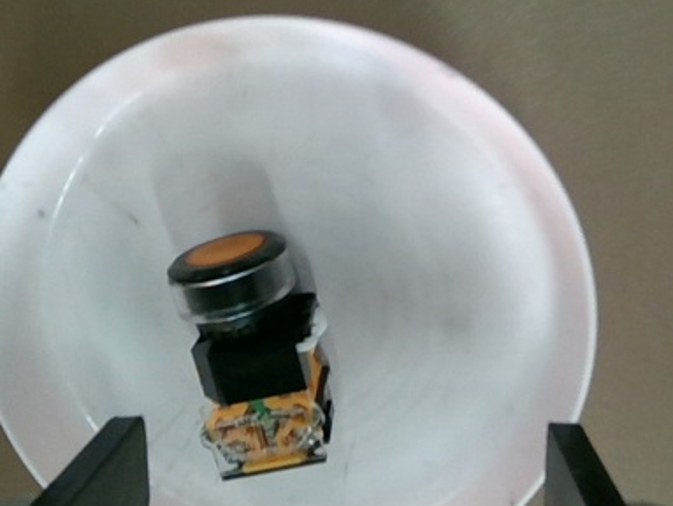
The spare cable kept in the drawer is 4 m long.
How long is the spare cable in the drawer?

The spare cable is 4 m long.

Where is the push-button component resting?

On the pale plate

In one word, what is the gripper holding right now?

Nothing

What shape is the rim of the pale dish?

The rim of the dish is round.

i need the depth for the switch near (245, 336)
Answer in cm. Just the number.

20

